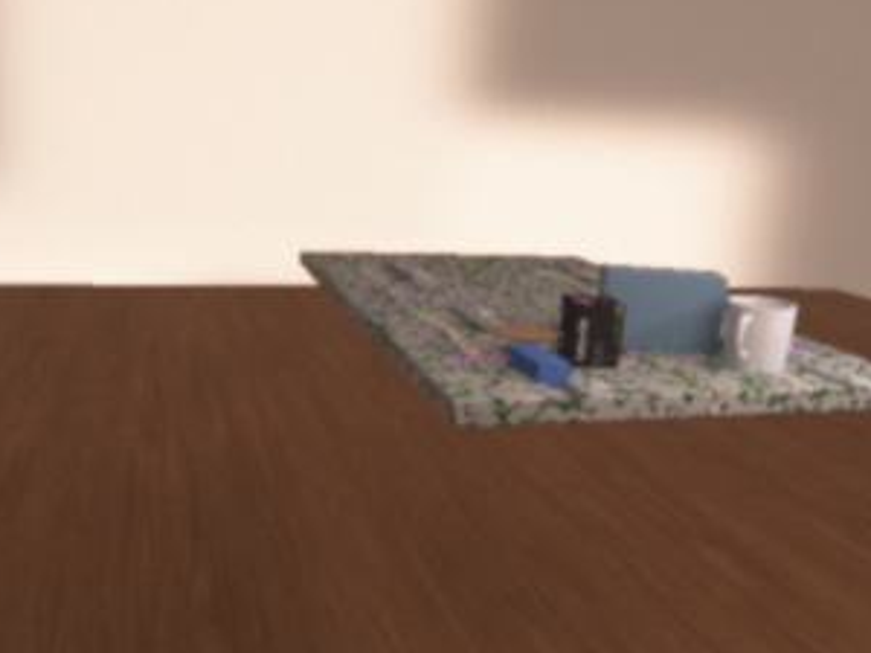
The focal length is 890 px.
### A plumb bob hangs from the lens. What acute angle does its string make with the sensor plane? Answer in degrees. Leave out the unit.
13

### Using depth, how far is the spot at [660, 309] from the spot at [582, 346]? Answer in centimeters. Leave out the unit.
17

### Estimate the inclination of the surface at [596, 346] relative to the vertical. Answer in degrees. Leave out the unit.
0

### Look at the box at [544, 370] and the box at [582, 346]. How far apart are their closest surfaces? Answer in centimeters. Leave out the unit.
4

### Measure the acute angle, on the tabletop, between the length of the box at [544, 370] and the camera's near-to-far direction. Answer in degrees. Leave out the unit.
20

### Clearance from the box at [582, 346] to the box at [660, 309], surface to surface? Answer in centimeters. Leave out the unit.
5

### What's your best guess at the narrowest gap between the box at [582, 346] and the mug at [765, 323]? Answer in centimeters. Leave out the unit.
15

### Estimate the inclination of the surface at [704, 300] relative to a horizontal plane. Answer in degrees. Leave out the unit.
90

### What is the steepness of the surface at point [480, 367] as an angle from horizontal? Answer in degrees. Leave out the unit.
0

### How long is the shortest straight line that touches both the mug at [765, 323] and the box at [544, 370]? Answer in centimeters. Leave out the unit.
24

